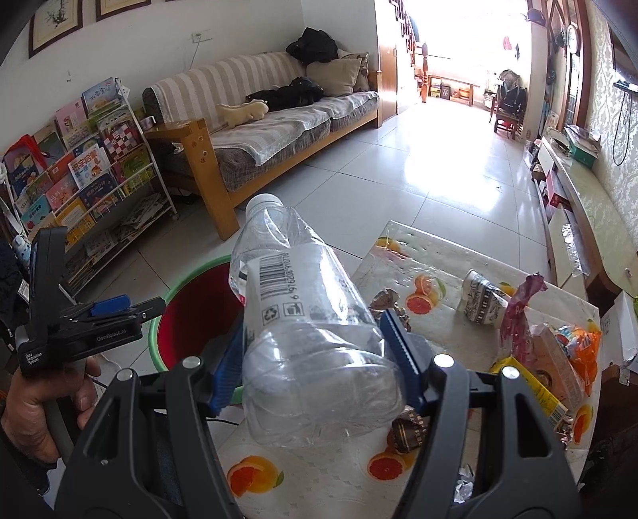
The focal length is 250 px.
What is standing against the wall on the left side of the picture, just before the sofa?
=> A rack of colorful books
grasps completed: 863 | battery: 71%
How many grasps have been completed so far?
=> So far, 863 grasps have been completed.
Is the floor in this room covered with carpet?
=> No, it's tiled.
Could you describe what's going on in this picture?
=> A gripper holds a clear plastic bottle beside a table covered with a fruit-print cloth, in a tiled room with a sofa bed and a rack of books.
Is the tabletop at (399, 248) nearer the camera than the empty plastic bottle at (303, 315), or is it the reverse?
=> the empty plastic bottle
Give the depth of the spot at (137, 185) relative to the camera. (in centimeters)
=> about 107.0 cm
